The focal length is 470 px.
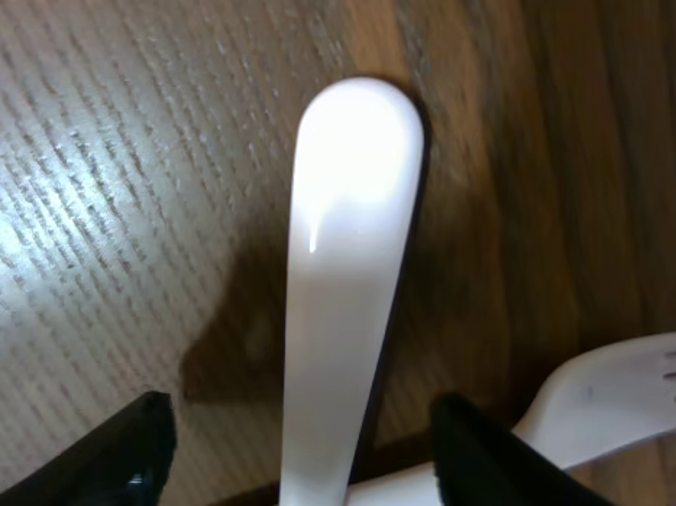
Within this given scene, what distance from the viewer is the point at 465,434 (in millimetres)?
78

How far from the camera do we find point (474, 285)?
0.10m

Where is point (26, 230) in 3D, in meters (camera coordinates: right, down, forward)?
(-0.061, -0.004, 0.086)

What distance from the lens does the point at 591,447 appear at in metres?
0.11

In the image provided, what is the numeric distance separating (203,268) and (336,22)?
0.169ft

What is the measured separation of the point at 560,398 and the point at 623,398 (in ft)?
0.05

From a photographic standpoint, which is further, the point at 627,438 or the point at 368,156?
the point at 627,438

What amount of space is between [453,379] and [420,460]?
22 mm

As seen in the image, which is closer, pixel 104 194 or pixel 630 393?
pixel 104 194

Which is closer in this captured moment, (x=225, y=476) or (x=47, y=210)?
(x=47, y=210)

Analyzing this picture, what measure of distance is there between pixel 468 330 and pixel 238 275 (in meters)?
0.05

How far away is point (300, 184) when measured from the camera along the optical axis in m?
0.09

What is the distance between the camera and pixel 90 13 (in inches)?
3.00

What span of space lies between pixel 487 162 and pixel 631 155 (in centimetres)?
2.8

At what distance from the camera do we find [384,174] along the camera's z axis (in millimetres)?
87

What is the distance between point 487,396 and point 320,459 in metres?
0.04

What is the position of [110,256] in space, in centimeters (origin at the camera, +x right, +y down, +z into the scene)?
(-4.5, 0.1, 8.9)

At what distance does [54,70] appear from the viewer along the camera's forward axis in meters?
0.08

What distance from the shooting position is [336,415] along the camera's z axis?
0.10m

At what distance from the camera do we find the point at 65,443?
101 mm

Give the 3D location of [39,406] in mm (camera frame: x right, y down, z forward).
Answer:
(-66, 34, 98)
